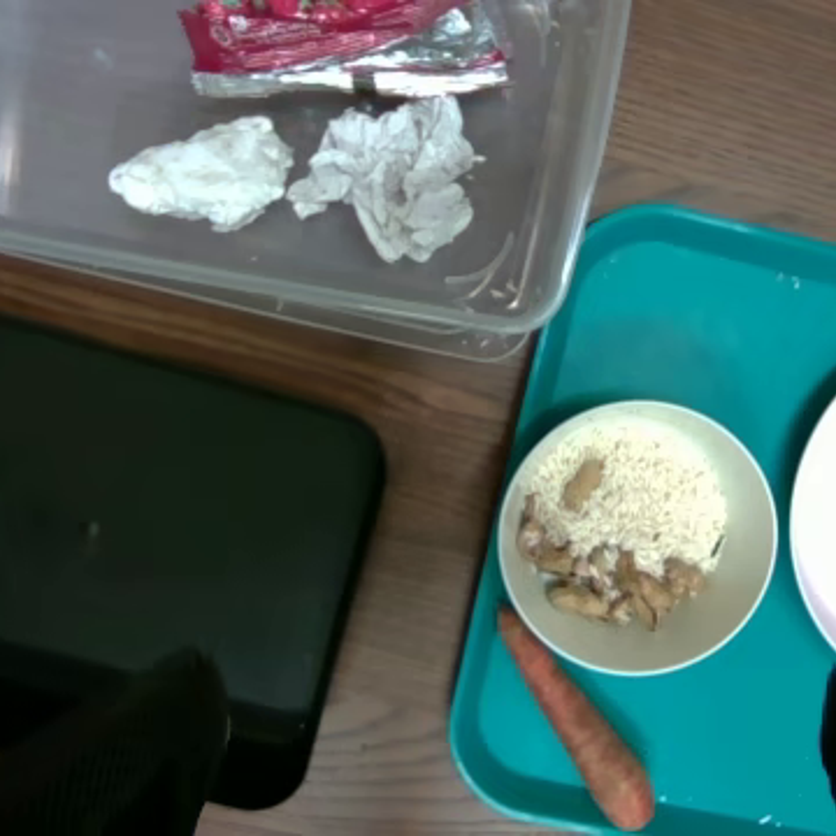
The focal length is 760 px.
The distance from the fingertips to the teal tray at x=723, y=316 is 29 centimetres.
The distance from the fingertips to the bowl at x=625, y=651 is 26 centimetres.
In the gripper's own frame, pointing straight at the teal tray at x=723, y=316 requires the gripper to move down.
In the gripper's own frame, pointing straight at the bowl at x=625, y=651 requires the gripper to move down.
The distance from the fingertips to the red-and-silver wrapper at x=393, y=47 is 29 centimetres.
